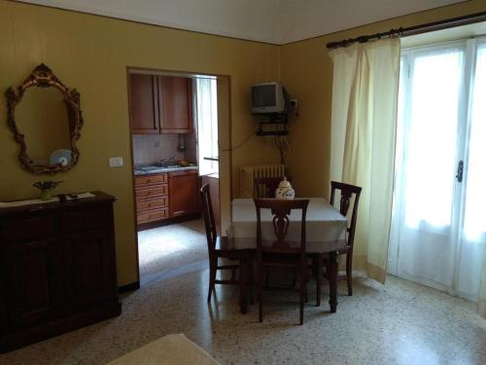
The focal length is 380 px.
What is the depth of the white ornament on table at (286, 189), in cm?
338.9
